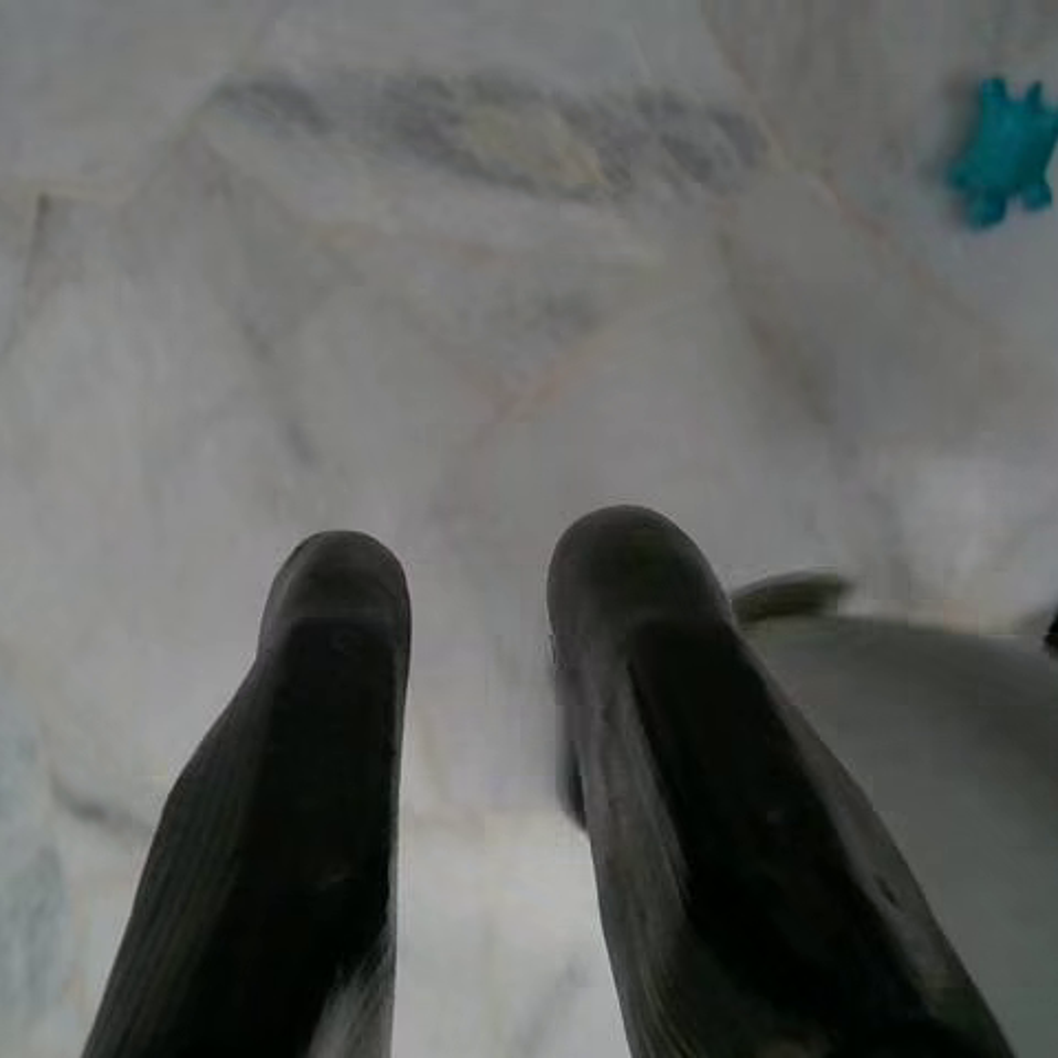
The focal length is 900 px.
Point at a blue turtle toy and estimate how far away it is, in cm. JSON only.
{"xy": [1010, 153], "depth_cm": 56.2}
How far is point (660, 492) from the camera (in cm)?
61.2
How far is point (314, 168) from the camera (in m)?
0.623
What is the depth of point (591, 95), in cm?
60.3
